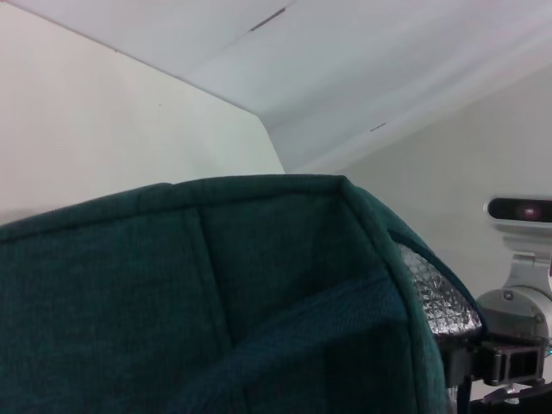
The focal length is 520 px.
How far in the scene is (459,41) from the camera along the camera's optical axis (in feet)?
2.803

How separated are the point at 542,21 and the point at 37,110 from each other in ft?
2.913

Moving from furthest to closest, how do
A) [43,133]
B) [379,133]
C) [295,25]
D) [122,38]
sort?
1. [379,133]
2. [295,25]
3. [122,38]
4. [43,133]

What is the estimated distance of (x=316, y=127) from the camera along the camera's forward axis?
99.9cm

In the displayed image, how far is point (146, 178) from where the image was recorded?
0.441m

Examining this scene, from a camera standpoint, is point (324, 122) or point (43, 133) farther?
point (324, 122)

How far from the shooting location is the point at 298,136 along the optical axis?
1012 mm

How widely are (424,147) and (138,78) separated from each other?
1.009 meters

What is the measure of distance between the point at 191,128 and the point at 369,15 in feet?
0.842

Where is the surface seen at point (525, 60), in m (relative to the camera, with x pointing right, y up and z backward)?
(0.553, 0.322, -1.151)

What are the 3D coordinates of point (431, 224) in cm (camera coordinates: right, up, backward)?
(42.3, -4.1, -138.8)

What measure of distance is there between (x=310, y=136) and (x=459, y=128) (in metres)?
0.506

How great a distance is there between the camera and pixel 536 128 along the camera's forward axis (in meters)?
1.311

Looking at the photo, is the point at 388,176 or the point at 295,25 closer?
the point at 295,25

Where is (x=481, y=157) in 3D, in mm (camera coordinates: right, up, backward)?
(535, 131, -1342)

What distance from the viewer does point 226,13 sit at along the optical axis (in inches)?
19.87

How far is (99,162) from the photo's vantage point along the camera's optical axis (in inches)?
15.36

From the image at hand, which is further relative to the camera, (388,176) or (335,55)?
(388,176)

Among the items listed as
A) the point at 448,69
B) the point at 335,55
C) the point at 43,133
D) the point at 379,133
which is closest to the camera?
the point at 43,133

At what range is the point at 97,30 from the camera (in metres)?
0.452

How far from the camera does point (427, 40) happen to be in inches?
31.29

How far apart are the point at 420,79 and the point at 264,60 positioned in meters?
0.443

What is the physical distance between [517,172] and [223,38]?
1034mm
